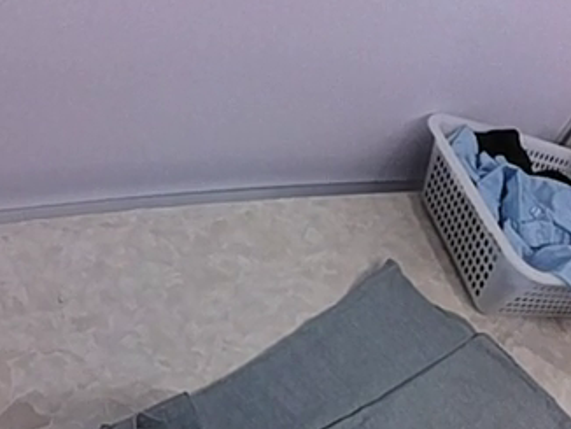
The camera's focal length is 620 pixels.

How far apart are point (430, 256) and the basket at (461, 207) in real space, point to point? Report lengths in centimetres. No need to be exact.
7
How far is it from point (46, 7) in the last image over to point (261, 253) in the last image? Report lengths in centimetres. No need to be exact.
30
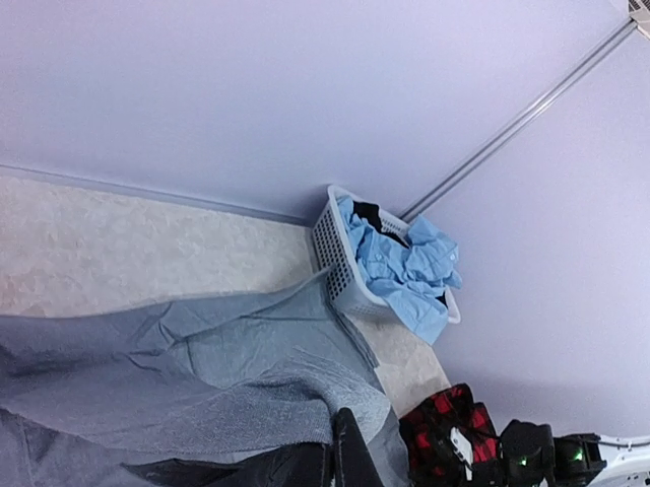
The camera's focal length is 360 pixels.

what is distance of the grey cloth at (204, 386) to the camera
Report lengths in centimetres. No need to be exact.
37
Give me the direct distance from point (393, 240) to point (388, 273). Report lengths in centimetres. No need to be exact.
11
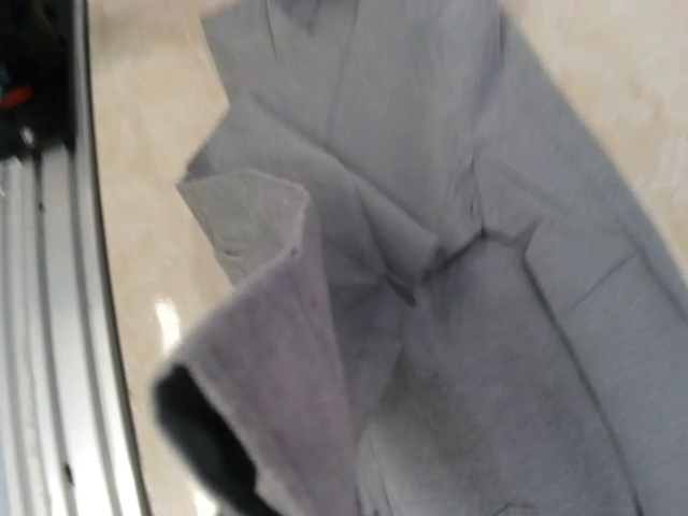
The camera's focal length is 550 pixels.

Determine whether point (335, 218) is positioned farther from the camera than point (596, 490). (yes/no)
yes
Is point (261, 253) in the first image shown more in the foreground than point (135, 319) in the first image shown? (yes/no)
no
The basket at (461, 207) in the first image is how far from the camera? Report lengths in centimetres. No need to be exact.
65
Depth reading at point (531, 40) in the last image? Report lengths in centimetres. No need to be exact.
40
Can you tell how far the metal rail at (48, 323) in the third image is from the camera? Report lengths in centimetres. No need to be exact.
34
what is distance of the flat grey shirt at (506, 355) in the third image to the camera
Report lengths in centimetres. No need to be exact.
31
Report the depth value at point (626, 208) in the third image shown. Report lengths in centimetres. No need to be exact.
34
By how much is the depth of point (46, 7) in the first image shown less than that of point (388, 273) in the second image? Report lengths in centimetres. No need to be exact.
28
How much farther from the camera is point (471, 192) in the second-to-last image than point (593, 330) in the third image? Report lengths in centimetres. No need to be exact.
55
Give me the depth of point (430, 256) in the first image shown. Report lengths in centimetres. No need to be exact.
68
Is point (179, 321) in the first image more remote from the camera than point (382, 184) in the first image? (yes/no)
no
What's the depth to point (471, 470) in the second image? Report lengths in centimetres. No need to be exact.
41
